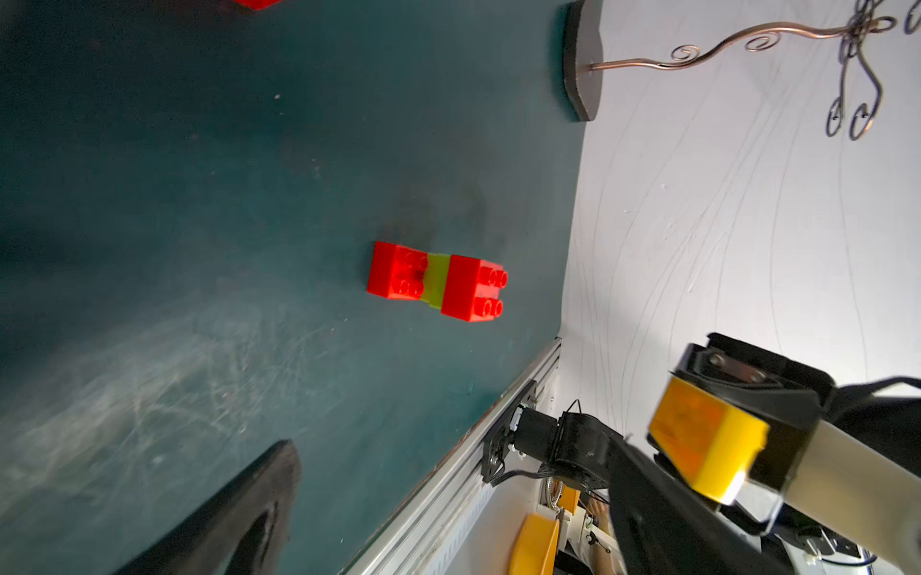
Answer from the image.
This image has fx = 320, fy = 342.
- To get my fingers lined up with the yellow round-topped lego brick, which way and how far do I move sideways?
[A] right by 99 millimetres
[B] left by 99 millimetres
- A
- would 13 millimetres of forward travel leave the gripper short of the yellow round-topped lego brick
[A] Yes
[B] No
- A
